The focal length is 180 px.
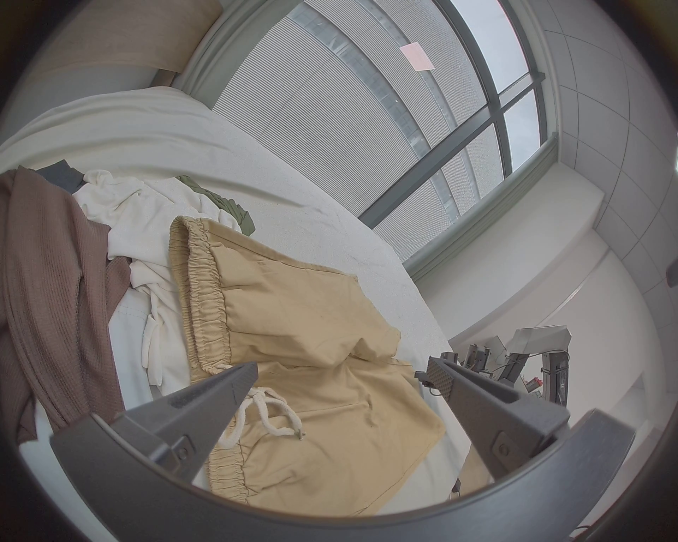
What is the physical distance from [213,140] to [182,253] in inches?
21.74

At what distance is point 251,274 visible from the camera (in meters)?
0.179

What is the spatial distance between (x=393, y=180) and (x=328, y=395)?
1544 millimetres

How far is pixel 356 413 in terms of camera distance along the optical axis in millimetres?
235

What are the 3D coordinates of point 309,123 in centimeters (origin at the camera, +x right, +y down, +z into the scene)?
(-17.4, -89.7, 91.5)

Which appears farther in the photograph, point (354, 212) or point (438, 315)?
point (438, 315)

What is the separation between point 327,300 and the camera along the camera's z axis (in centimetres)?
37.8

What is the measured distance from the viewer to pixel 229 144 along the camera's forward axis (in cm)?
49.6

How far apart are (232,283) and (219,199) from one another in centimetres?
19.8

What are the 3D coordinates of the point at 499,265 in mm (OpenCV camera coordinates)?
(1739, -56, 1578)

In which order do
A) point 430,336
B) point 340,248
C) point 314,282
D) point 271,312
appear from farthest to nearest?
point 430,336 → point 340,248 → point 314,282 → point 271,312

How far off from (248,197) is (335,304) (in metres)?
0.326

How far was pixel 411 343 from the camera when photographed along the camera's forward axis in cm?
55.5

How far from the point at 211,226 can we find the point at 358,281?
44.3 centimetres

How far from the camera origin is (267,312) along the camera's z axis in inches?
6.51

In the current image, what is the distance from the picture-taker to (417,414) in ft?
0.995

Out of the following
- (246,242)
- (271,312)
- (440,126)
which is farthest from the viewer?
(440,126)

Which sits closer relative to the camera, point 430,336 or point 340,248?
point 340,248

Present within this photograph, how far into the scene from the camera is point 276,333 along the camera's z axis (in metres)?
0.162

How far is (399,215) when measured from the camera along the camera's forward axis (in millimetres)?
1516

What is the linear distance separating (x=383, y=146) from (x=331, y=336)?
1370 millimetres

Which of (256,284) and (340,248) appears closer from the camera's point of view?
(256,284)

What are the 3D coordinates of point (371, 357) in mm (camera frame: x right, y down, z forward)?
(62, 161, 317)
